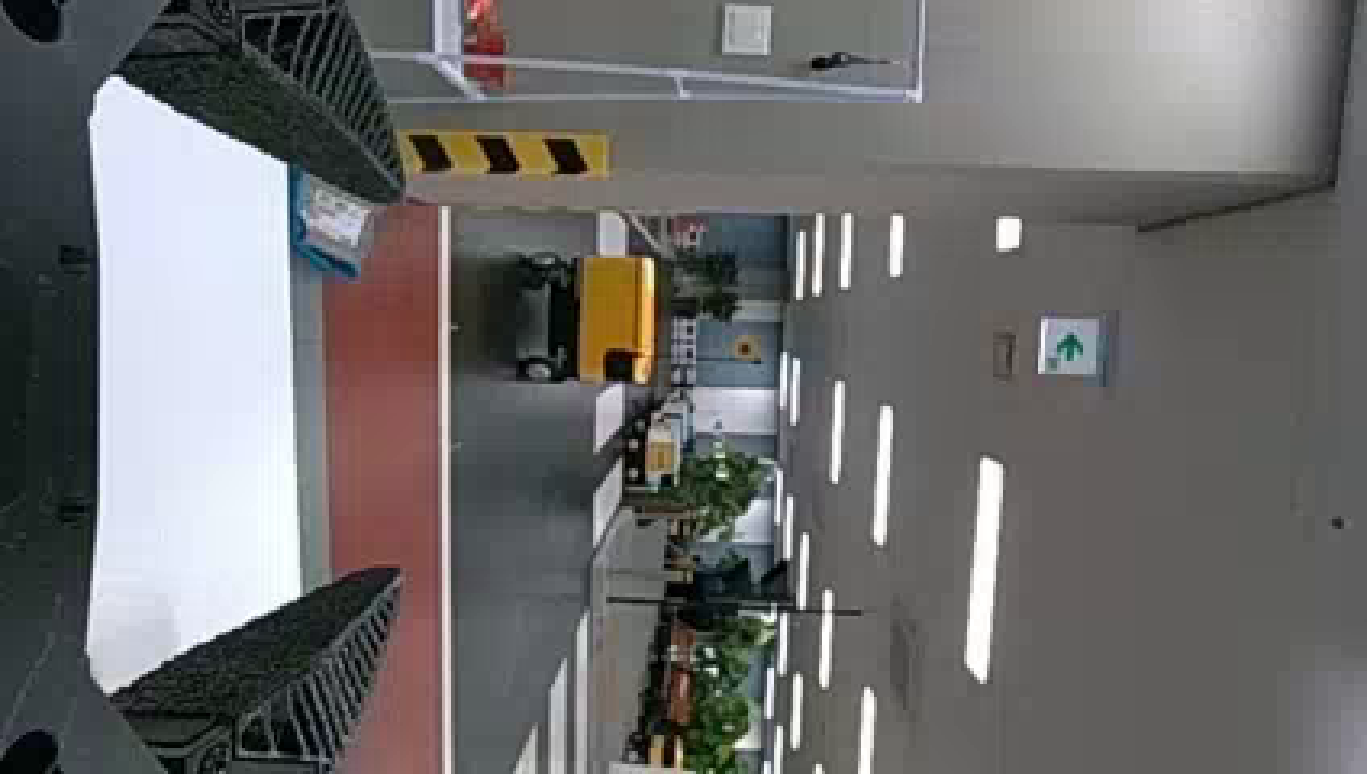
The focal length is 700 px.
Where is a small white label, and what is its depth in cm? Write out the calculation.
Location: (1068, 333)
Endpoints: (1042, 348), (1101, 348)
Apparent size = 1101 - 1042 = 59 px
Physical size ≈ 22.7 cm
Distance = focal length · physical size / apparent size = 700 · 22.7 / 59 = 269.3 cm
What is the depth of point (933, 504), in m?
5.027
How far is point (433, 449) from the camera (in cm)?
294.5
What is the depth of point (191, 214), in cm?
40.8
